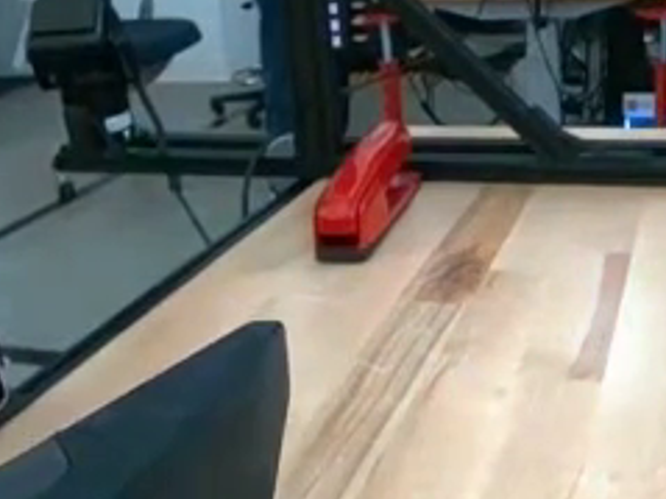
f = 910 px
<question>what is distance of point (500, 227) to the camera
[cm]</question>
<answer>67</answer>
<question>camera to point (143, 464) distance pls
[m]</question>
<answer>0.07</answer>
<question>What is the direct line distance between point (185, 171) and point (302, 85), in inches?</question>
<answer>6</answer>
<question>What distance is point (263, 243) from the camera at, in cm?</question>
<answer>68</answer>
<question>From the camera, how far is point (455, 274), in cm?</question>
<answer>60</answer>
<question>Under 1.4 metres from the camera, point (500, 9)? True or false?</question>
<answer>false</answer>
